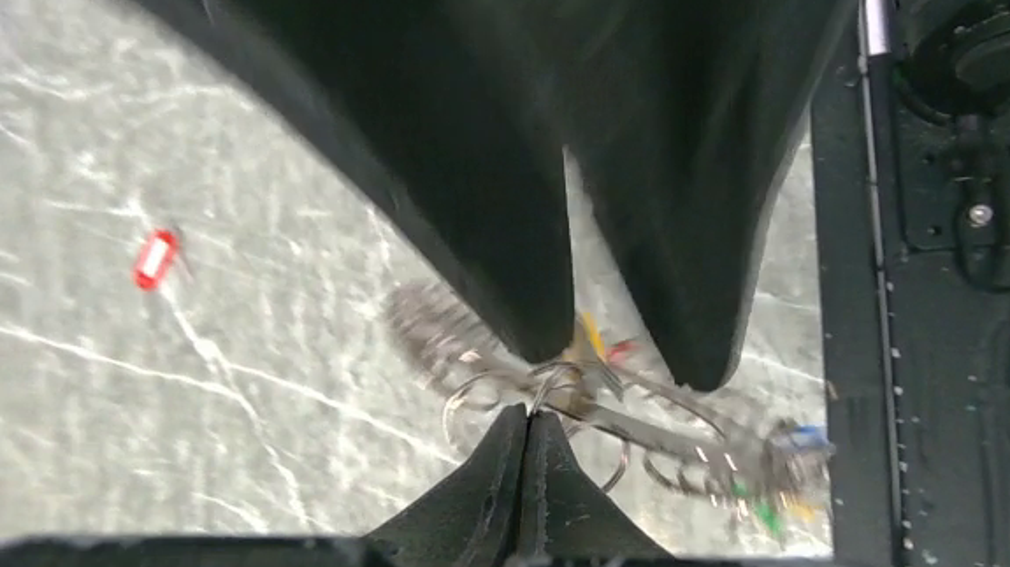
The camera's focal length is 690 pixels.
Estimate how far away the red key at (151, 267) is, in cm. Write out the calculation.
Actual size ≈ 5.1 cm
Edge pixels: (141, 288), (170, 230)
Apparent size = √((170 - 141)² + (288 - 230)²) = 65 px
Distance = focal length × actual size / apparent size = 690 × 5.1 / 65 = 54.1 cm
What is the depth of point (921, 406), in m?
0.373
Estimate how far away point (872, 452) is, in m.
0.382
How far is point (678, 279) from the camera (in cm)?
9.3
